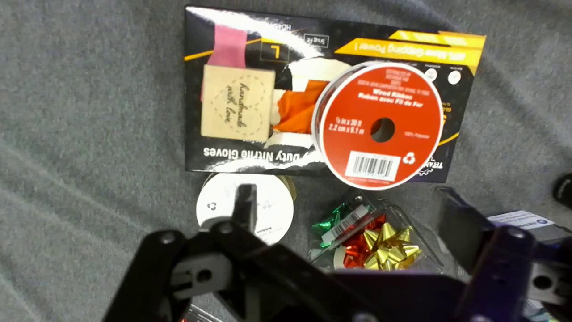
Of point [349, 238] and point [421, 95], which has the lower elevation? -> point [349, 238]
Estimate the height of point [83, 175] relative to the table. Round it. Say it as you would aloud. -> zero centimetres
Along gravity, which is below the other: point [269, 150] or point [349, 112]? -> point [269, 150]
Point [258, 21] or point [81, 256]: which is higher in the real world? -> point [258, 21]
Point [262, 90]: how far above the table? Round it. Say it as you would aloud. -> nine centimetres
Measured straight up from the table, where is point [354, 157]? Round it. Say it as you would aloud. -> nine centimetres
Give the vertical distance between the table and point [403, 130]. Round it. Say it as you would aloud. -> nine centimetres
